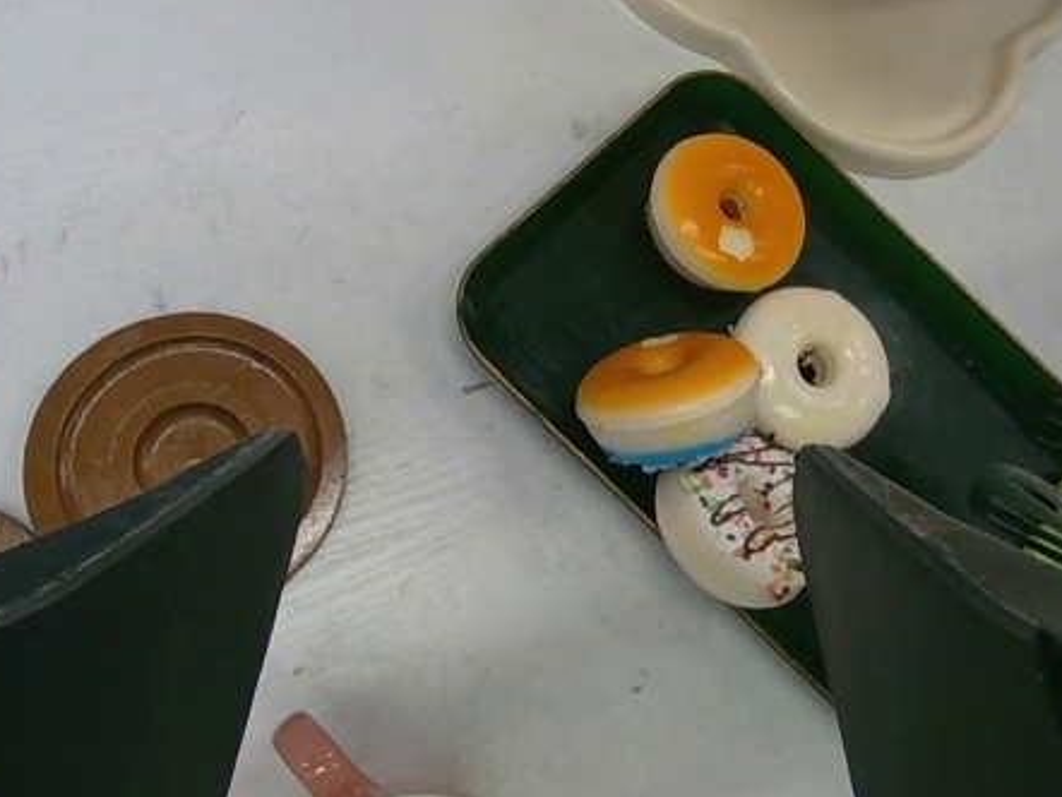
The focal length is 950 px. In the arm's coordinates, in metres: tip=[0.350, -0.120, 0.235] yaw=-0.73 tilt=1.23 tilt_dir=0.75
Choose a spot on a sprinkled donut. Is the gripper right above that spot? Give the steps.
Sprinkled donut: pixel (722, 507)
Spot straight below the gripper: (424, 582)
Offset right in the picture ≈ 0.099 m
Offset up in the picture ≈ 0.024 m
Picture right, in the arm's axes = (cos(yaw), sin(yaw)) = (cos(-0.73), sin(-0.73)) = (0.745, -0.667)
Picture up, in the arm's axes = (-sin(yaw), cos(yaw)) = (0.667, 0.745)
Move = offset right × picture right + offset up × picture up = 0.099 × (0.745, -0.667) + 0.024 × (0.667, 0.745) = (0.090, -0.048) m
Goal = tip + move = (0.350, -0.120) + (0.090, -0.048) = (0.440, -0.168) m
Distance to move = √(0.090² + (-0.048)²) = 0.102 m
Lined up (within 0.02 m)? 0.102 ≥ 0.02, so no
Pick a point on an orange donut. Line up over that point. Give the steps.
Orange donut: pixel (729, 214)
Spot straight below the gripper: (424, 582)
Offset right in the picture ≈ 0.114 m
Offset up in the picture ≈ 0.149 m
Picture right, in the arm's axes = (cos(yaw), sin(yaw)) = (cos(-0.73), sin(-0.73)) = (0.745, -0.667)
Picture up, in the arm's axes = (-sin(yaw), cos(yaw)) = (0.667, 0.745)
Move = offset right × picture right + offset up × picture up = 0.114 × (0.745, -0.667) + 0.149 × (0.667, 0.745) = (0.184, 0.035) m
Goal = tip + move = (0.350, -0.120) + (0.184, 0.035) = (0.534, -0.085) m
Distance to move = √(0.184² + 0.035²) = 0.187 m
Lined up to begin with (within 0.02 m)? 0.187 ≥ 0.02, so no
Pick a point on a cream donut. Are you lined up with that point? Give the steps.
Cream donut: pixel (664, 402)
Spot straight below the gripper: (424, 582)
Offset right in the picture ≈ 0.075 m
Offset up in the picture ≈ 0.059 m
Picture right, in the arm's axes = (cos(yaw), sin(yaw)) = (cos(-0.73), sin(-0.73)) = (0.745, -0.667)
Picture up, in the arm's axes = (-sin(yaw), cos(yaw)) = (0.667, 0.745)
Move = offset right × picture right + offset up × picture up = 0.075 × (0.745, -0.667) + 0.059 × (0.667, 0.745) = (0.095, -0.006) m
Goal = tip + move = (0.350, -0.120) + (0.095, -0.006) = (0.445, -0.126) m
Distance to move = √(0.095² + (-0.006)²) = 0.095 m
Lined up (within 0.02 m)? 0.095 ≥ 0.02, so no
